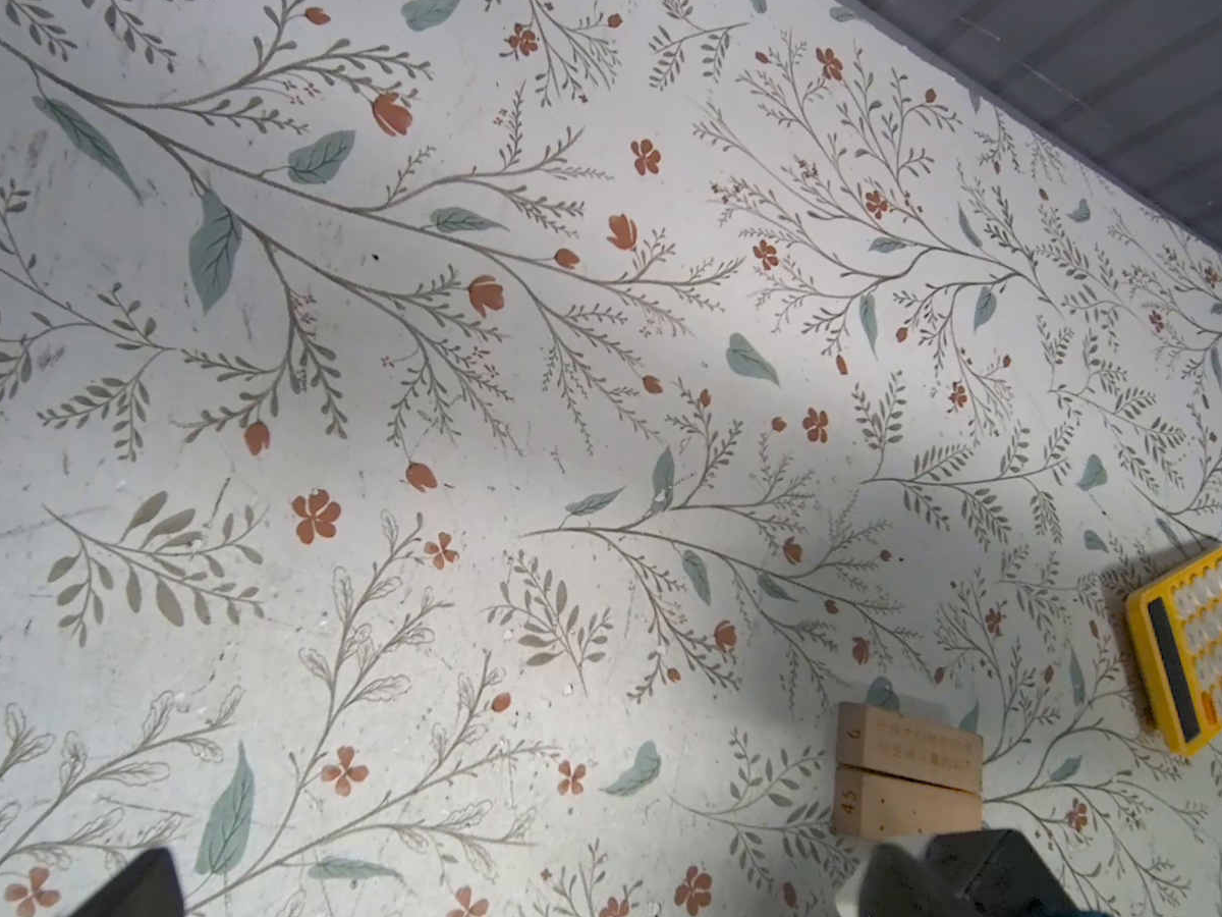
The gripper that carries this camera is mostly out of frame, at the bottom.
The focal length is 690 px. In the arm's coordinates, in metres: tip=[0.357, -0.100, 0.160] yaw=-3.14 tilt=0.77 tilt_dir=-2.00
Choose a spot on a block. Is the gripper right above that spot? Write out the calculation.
Block: pixel (901, 746)
Going straight down, the gripper lands at: (345, 756)
Offset right in the image ≈ 0.238 m
Offset up in the image ≈ -0.007 m
Image right, in the arm's axes = (cos(yaw), sin(yaw)) = (cos(-3.14), sin(-3.14)) = (-1.000, -0.002)
Image up, in the arm's axes = (-sin(yaw), cos(yaw)) = (0.002, -1.000)
Move = offset right × image right + offset up × image up = 0.238 × (-1.000, -0.002) + (-0.007) × (0.002, -1.000) = (-0.238, 0.007) m
New position = tip + move = (0.357, -0.100) + (-0.238, 0.007) = (0.119, -0.093) m
Length of the move = √((-0.238)² + 0.007²) = 0.238 m
Lined up (within 0.02 m)? 0.238 ≥ 0.02, so no
